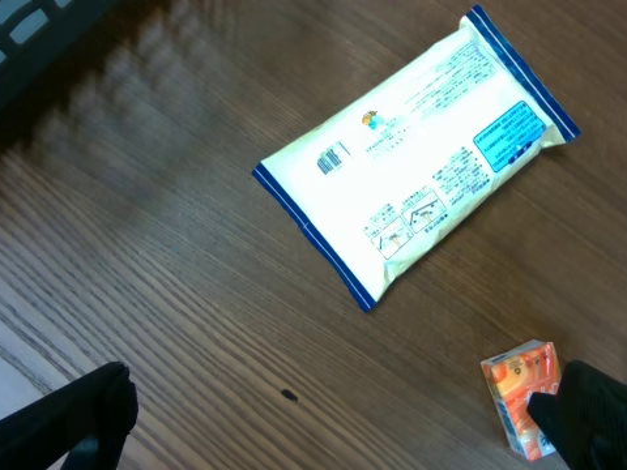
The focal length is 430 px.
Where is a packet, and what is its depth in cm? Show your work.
Pixel: (382, 178)
Edge pixels: (310, 240), (525, 64)
Size in the image = sqrt((525 - 310)**2 + (240 - 64)**2) = 278 px
Actual size ~ 23.1 cm
Depth = focal length * actual size / size in the image = 430 * 23.1 / 278 = 35.7 cm
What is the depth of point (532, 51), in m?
0.391
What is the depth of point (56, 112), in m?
0.319
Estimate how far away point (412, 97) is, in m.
0.335
